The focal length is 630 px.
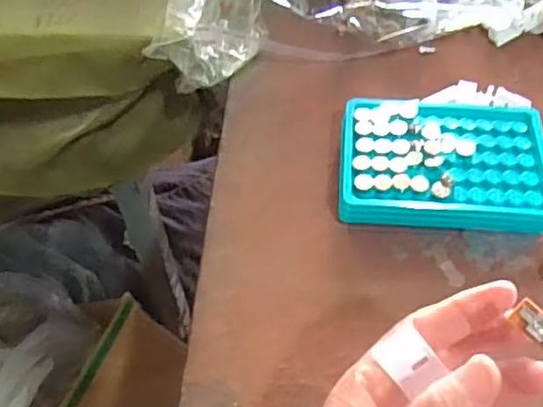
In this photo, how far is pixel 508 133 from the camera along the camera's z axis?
41.8cm

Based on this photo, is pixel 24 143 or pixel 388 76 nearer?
pixel 388 76

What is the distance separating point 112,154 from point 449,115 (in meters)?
0.31

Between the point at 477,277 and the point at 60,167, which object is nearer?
the point at 477,277

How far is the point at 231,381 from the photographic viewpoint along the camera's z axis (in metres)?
0.34

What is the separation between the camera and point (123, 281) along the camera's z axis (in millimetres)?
902

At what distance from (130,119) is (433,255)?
30.4 centimetres

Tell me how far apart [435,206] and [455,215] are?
13 mm

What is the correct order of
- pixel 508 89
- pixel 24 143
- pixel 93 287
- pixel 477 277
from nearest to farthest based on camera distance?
pixel 477 277 → pixel 508 89 → pixel 24 143 → pixel 93 287

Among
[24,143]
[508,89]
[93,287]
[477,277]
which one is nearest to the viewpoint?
[477,277]

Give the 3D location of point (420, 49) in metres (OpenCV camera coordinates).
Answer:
(0.123, -0.126, 0.516)

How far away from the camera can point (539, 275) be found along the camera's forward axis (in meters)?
0.37

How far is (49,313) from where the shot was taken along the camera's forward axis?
0.68m

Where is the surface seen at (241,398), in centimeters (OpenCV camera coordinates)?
(-1.6, 10.2, 33.3)

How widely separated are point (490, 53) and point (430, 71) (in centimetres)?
5.7

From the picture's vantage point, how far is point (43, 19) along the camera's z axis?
0.49m

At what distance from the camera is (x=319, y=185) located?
0.42 meters

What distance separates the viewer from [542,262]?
38.0 cm

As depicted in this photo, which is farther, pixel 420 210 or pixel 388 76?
pixel 388 76

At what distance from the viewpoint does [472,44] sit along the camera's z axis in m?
0.52

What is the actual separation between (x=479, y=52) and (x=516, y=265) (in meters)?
0.21

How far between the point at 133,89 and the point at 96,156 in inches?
3.90

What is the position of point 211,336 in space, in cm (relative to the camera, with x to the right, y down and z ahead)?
(-3.4, 7.5, 35.6)
